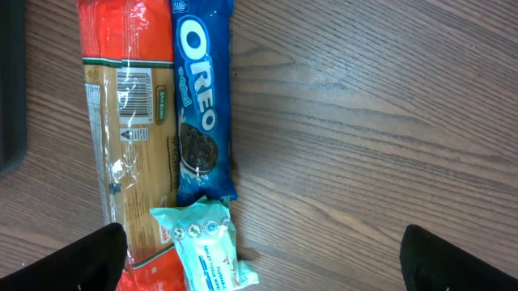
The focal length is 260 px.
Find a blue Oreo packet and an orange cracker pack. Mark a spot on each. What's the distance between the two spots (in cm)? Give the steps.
Blue Oreo packet: at (200, 15), depth ≈ 19.9 cm
Orange cracker pack: at (125, 25), depth ≈ 19.1 cm
Offset in the image plane ≈ 5.5 cm
Depth offset = 19.9 − 19.1 = 0.8 cm
Total distance = √(offset in the image plane² + depth offset²) = √(5.5² + 0.8²) = 5.6 cm
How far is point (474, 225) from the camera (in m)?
0.28
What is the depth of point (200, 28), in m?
0.20
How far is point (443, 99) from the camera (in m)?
0.25
